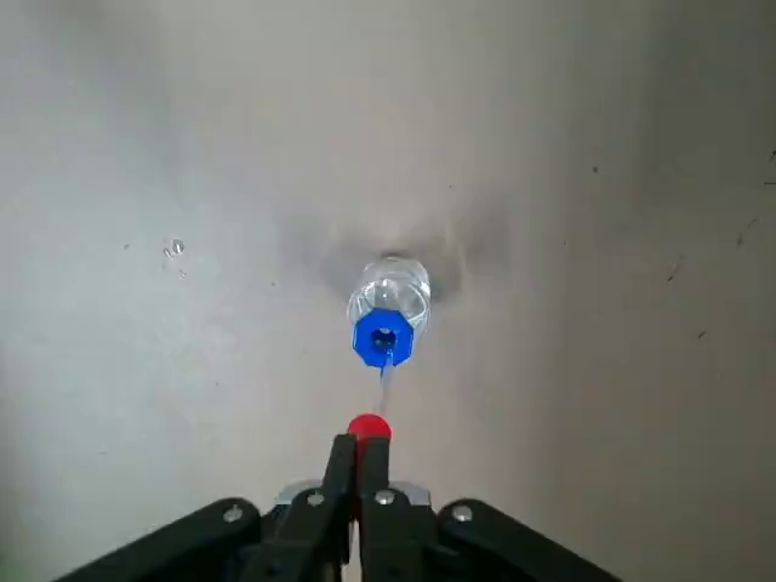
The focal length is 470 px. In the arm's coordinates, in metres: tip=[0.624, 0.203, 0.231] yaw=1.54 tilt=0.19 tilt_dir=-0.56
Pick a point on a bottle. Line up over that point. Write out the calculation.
Bottle: pixel (388, 314)
Going straight down, the gripper lands at: (394, 332)
Gap right in the image ≈ -0.003 m
Gap up in the image ≈ 0.010 m
Image right, in the arm's axes = (cos(yaw), sin(yaw)) = (cos(1.54), sin(1.54)) = (0.031, 1.000)
Image up, in the arm's axes = (-sin(yaw), cos(yaw)) = (-1.000, 0.031)
Move = gap right × image right + gap up × image up = -0.003 × (0.031, 1.000) + 0.010 × (-1.000, 0.031) = (-0.010, -0.003) m
Goal = tip + move = (0.624, 0.203) + (-0.010, -0.003) = (0.614, 0.200) m
Distance to move = √((-0.010)² + (-0.003)²) = 0.010 m
Lined up before the move (within 0.02 m)? 0.010 < 0.02, so yes
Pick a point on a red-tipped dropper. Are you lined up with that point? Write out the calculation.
Red-tipped dropper: pixel (367, 427)
Going straight down, the gripper lands at: (394, 332)
Gap right in the image ≈ 0.002 m
Gap up in the image ≈ 0.011 m, ignoring height (the point only appears below the landing spot because of the viewpoint)
Image right, in the arm's axes = (cos(yaw), sin(yaw)) = (cos(1.54), sin(1.54)) = (0.031, 1.000)
Image up, in the arm's axes = (-sin(yaw), cos(yaw)) = (-1.000, 0.031)
Move = gap right × image right + gap up × image up = 0.002 × (0.031, 1.000) + 0.011 × (-1.000, 0.031) = (-0.011, 0.002) m
Goal = tip + move = (0.624, 0.203) + (-0.011, 0.002) = (0.613, 0.205) m
Distance to move = √((-0.011)² + 0.002²) = 0.011 m
Lined up (within 0.02 m)? 0.011 < 0.02, so yes
